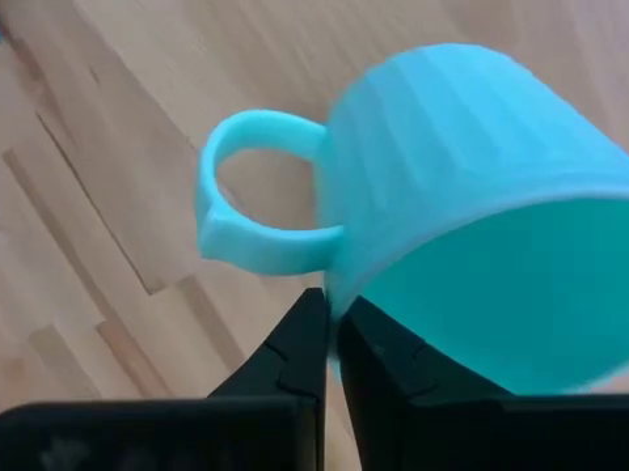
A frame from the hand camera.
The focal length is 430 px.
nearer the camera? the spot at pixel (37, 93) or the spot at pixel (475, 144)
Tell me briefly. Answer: The spot at pixel (475, 144), by the look of it.
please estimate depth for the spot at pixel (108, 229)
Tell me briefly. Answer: It's about 0.343 metres away.
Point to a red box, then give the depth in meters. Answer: I can't find the red box in this picture.
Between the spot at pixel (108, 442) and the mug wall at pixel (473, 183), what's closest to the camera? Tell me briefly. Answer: The spot at pixel (108, 442) is closest.
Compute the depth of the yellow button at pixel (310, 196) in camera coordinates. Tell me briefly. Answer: I can't tell, because I don't see any yellow button.
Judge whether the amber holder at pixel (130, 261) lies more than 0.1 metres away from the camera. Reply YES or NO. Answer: I don't see an amber holder.
